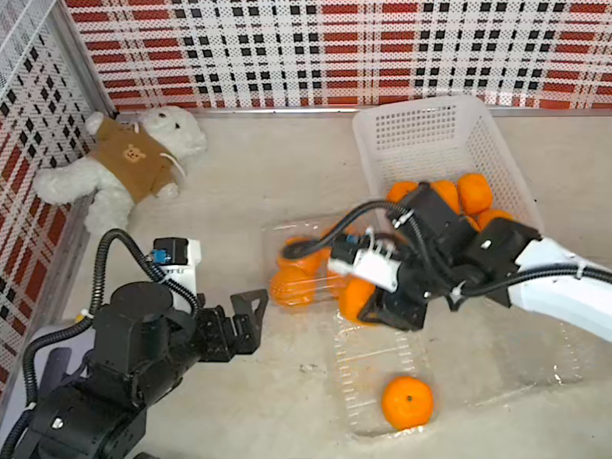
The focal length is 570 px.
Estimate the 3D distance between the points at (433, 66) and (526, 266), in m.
0.744
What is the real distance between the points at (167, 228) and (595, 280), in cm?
79.2
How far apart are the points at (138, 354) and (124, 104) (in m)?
0.868
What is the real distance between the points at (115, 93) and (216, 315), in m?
0.780
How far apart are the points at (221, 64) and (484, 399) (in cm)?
81.4
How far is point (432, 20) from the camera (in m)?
1.119
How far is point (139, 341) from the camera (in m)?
0.517
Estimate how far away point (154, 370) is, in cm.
55.8
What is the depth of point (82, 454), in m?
0.470
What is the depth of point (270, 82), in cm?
124.4
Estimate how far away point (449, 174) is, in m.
1.133
